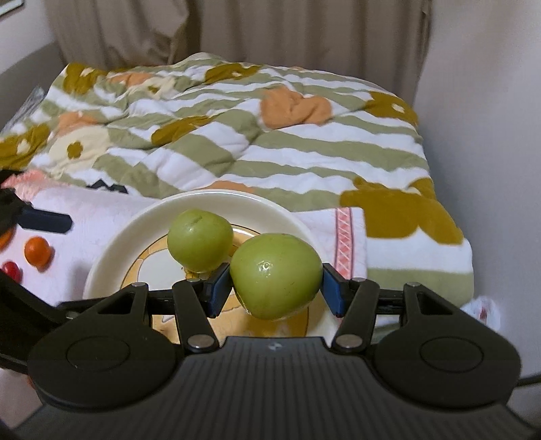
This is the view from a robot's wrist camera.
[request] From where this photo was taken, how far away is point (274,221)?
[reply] The distance from the camera to point (274,221) is 0.218m.
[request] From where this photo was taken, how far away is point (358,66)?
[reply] The distance from the camera to point (358,66) is 1.077m.
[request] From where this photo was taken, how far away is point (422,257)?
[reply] The distance from the camera to point (422,257) is 0.319m.
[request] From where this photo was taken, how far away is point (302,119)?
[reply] The distance from the camera to point (302,119) is 0.704m.
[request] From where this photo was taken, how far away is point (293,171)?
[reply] The distance from the camera to point (293,171) is 0.551m.
